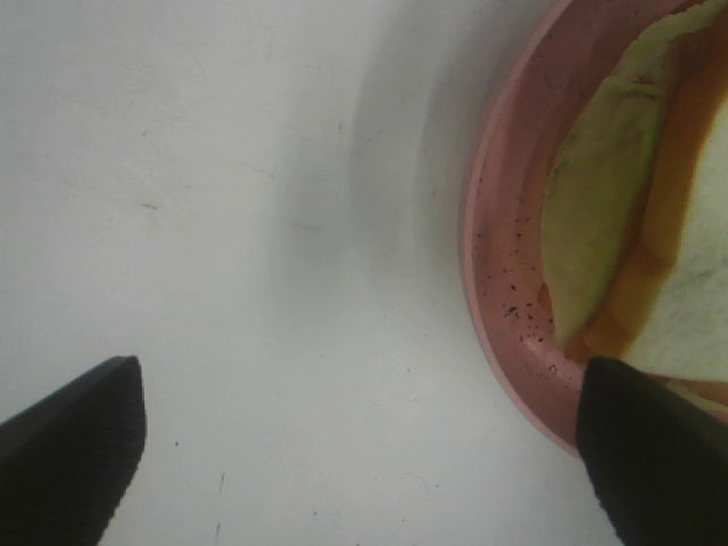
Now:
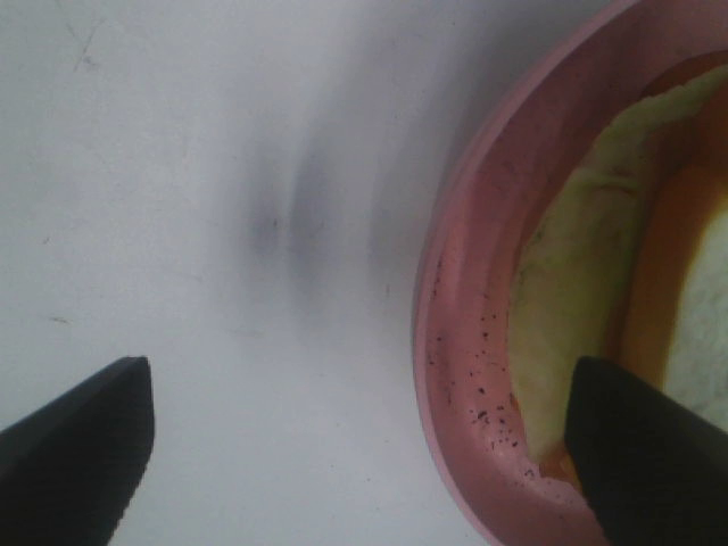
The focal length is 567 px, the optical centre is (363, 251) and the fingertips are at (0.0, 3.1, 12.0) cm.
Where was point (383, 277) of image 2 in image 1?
[431, 183]
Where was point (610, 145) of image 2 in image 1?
[636, 56]
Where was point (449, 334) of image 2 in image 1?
[488, 233]
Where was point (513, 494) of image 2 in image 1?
[539, 384]
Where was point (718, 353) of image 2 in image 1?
[725, 223]
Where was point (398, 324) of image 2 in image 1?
[442, 226]
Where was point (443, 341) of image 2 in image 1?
[482, 238]
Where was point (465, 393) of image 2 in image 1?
[499, 287]
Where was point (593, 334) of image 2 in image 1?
[616, 225]
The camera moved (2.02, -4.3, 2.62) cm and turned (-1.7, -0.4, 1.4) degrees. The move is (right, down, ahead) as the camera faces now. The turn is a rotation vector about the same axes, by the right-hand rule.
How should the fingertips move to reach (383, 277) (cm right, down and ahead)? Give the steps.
In image 1: (431, 183)
Lens distortion: small
Corrected for the turn = (431, 183) rotated by (1.7, 0.4, -1.4) degrees = (433, 164)
Shift in y = 164 - 277 = -113 px
Pixels from centre = 164 - 251 = -87 px
Depth = (focal length * move down - pixels from centre * move ahead) / shift = (567 * (-4.3) - (-87) * 2.62) / (-113) = (-2438.1 - (-227.94)) / (-113) = -2210.16 / (-113) = 19.6 cm
Right of the camera = (x - centre x) * depth / focal length = (383 - 363) * 19.6 / 567 = 0.7 cm
Down from the camera = (y - centre y) * depth / focal length = (277 - 251) * 19.6 / 567 = 0.9 cm
Offset = (right, down, depth) - fingertips = (0.7, 0.9, 19.6) - (0.0, 3.1, 12.0) = (0.7, -2.2, 7.6) cm
Would closing now pinch that exact spot? no
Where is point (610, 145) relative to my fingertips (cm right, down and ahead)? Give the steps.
In image 1: (636, 56)
Lens distortion: small
Corrected for the turn = (636, 56) rotated by (1.7, 0.4, -1.4) degrees = (639, 29)
Shift in y = 29 - 145 = -116 px
Pixels from centre = 29 - 251 = -222 px
Depth = (focal length * move down - pixels from centre * move ahead) / shift = (567 * (-4.3) - (-222) * 2.62) / (-116) = (-2438.1 - (-581.64)) / (-116) = -1856.46 / (-116) = 16.0 cm
Right of the camera = (x - centre x) * depth / focal length = (610 - 363) * 16.0 / 567 = 7.0 cm
Down from the camera = (y - centre y) * depth / focal length = (145 - 251) * 16.0 / 567 = -3.0 cm
Offset = (right, down, depth) - fingertips = (7.0, -3.0, 16.0) - (0.0, 3.1, 12.0) = (7.0, -6.1, 4.0) cm
Would closing now pinch that exact spot? no
